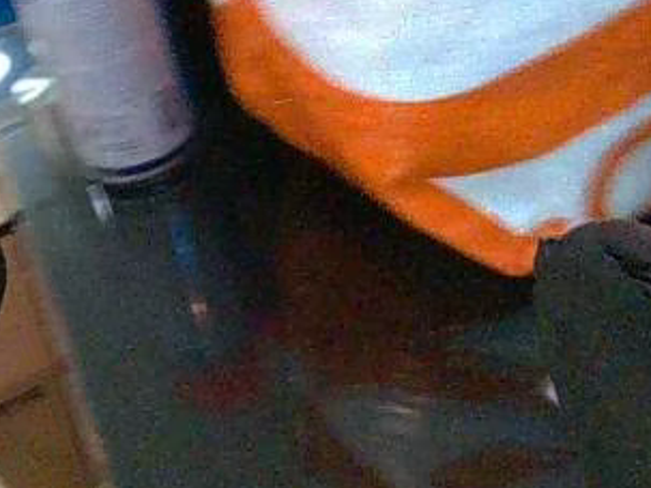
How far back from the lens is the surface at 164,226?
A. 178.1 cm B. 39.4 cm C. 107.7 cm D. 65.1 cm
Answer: B
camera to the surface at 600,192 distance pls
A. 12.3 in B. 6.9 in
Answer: A
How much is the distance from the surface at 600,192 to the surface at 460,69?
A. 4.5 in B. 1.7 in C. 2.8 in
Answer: C
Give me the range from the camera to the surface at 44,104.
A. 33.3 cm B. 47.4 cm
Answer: B
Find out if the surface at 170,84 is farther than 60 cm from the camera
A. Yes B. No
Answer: B
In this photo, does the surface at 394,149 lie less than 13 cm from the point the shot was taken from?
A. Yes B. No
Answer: B
